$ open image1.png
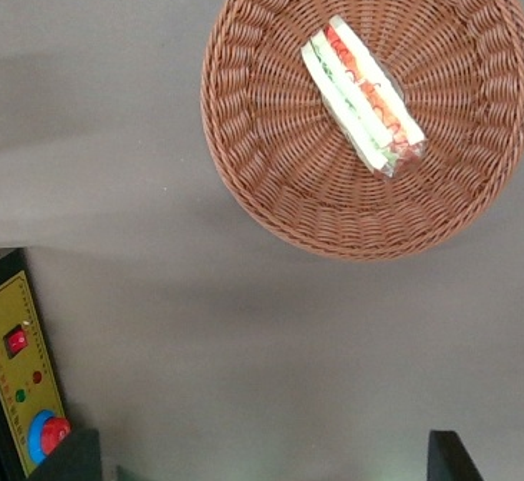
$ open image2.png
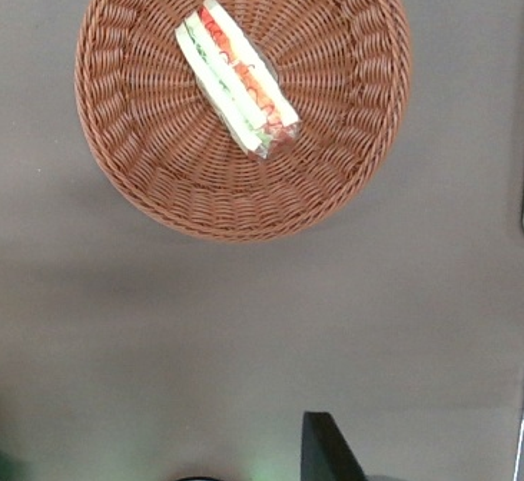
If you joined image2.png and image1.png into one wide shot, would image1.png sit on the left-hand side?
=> yes
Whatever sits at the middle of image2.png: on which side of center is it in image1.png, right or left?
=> right
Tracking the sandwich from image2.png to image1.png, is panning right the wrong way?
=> no
